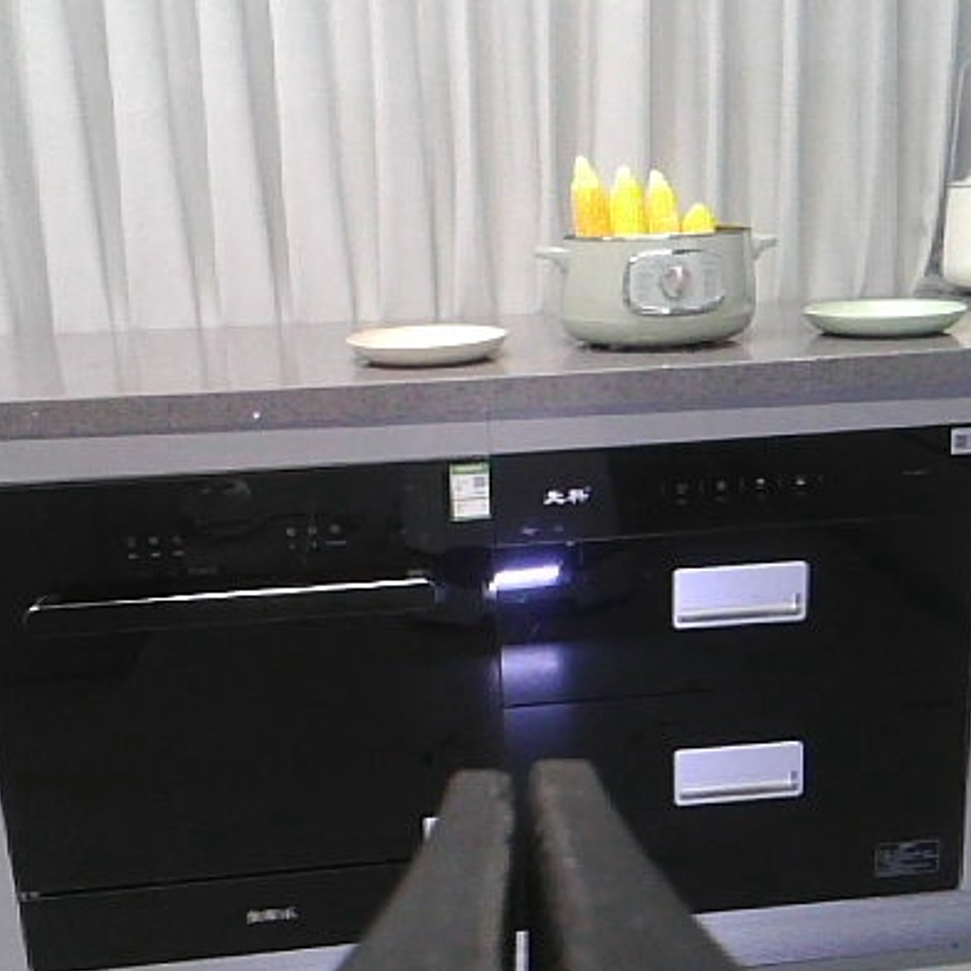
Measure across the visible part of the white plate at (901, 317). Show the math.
True size: about 17.9 cm
Edge pixels: (806, 317), (959, 317)
Apparent size = 959 - 806 = 153 px
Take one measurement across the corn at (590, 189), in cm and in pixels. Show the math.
True size: about 9.0 cm
Edge pixels: (590, 161), (590, 235)
Apparent size = 235 - 161 = 74 px
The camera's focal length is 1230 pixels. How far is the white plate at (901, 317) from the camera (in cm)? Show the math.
Depth = focal length * true size / apparent size = 1230 * 17.9 / 153 = 143.9 cm
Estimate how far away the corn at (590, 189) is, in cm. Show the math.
Depth = focal length * true size / apparent size = 1230 * 9.0 / 74 = 149.6 cm
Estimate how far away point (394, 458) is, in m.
1.361
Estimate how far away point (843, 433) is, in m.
1.411
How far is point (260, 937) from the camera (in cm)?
151.7
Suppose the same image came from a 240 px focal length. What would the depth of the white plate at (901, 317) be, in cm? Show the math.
Depth = focal length * true size / apparent size = 240 * 17.9 / 153 = 28.1 cm
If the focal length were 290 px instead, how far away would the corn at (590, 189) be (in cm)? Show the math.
Depth = focal length * true size / apparent size = 290 * 9.0 / 74 = 35.3 cm
